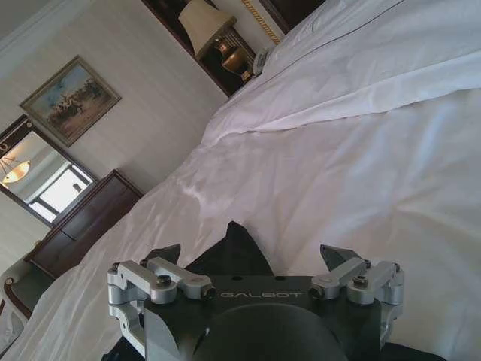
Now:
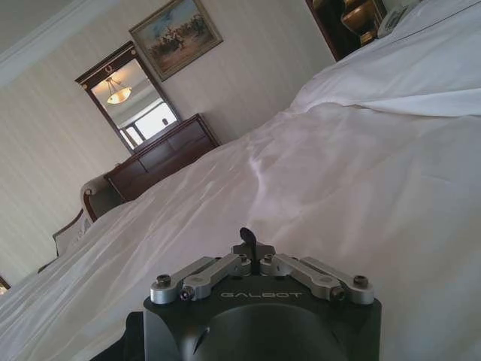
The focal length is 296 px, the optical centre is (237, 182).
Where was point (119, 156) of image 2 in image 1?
[36, 233]
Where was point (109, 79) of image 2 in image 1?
[3, 157]
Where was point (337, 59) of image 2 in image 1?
[229, 98]
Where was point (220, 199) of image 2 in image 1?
[174, 220]
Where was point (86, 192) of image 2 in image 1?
[6, 282]
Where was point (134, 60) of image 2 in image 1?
[32, 132]
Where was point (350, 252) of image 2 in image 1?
[261, 203]
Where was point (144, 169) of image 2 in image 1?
[70, 238]
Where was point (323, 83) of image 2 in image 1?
[223, 120]
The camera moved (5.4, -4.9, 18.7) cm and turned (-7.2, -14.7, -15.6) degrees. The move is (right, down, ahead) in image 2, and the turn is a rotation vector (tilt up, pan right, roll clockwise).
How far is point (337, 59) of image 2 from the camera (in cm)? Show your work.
Match in image 1: (229, 98)
Lens distortion: small
With the camera's turn undone = (229, 98) rotated by (7.2, 14.7, 15.6) degrees = (337, 64)
Disparity in y = 64 − 59 = 5 px, too small to triangulate
Depth ≈ 308.1 cm
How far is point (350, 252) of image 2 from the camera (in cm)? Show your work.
Match in image 1: (261, 203)
Lens distortion: small
With the camera's turn undone = (261, 203) rotated by (7.2, 14.7, 15.6) degrees = (338, 183)
Disparity in y = 183 − 252 = -69 px
Pixels from centre = 183 − 182 = 1 px
Depth = (focal length × move down − pixels from centre × move ahead) / disparity = (296 × (-4.9) − 1 × 18.7) / (-69) = (-1450.4 − 18.7) / (-69) = -1469.1 / (-69) = 21.3 cm
